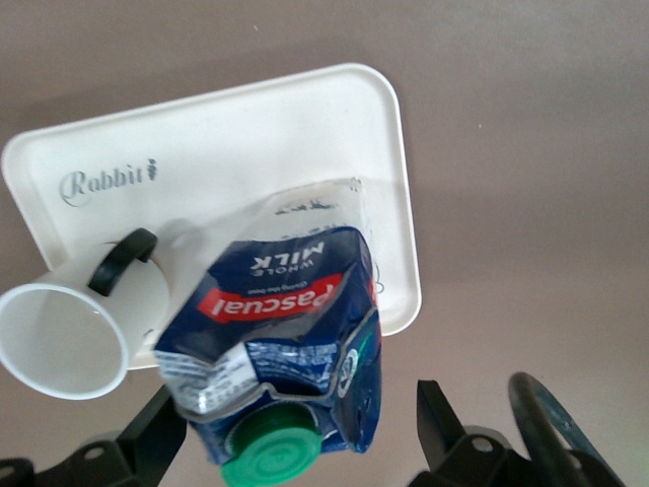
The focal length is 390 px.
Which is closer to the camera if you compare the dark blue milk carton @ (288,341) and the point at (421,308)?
The dark blue milk carton @ (288,341) is in front.
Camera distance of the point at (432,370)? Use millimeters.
The camera is 375 millimeters from the point at (432,370).
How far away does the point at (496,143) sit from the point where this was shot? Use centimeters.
It's about 29.4 centimeters away.
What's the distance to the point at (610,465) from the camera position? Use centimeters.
It's about 41.1 centimeters away.
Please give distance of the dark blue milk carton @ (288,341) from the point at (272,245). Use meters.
They're about 0.072 meters apart.
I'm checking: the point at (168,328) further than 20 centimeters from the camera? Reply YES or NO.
NO
